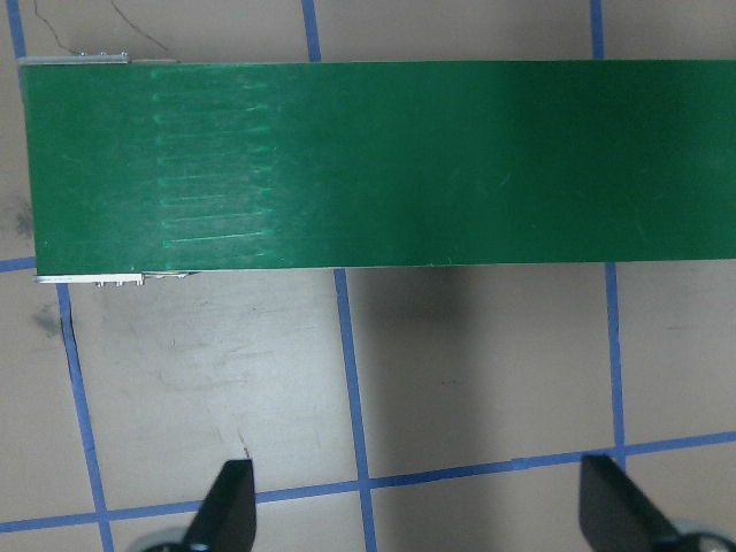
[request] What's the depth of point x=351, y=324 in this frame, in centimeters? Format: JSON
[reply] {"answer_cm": 47.8}
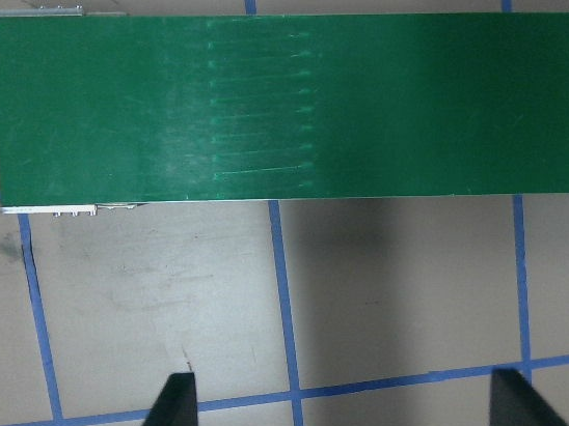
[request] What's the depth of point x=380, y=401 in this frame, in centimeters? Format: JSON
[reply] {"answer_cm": 49.8}
